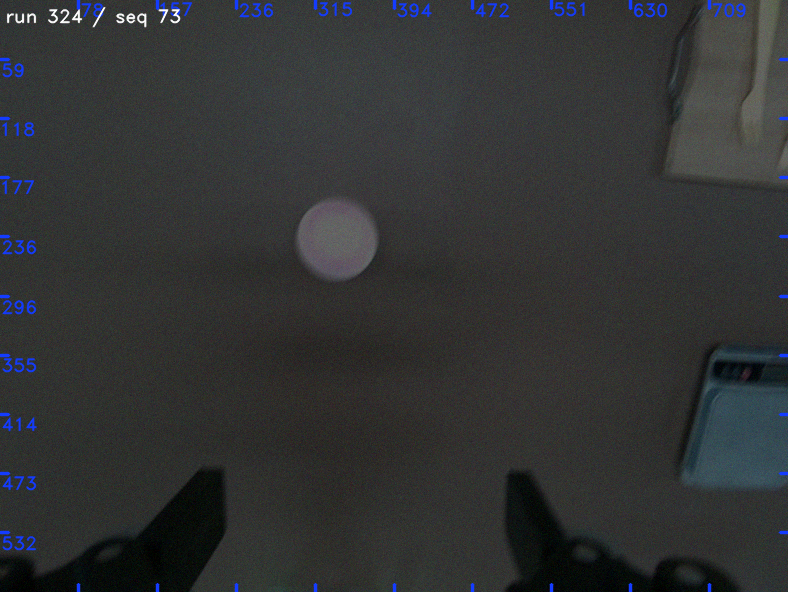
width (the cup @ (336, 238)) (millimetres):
79
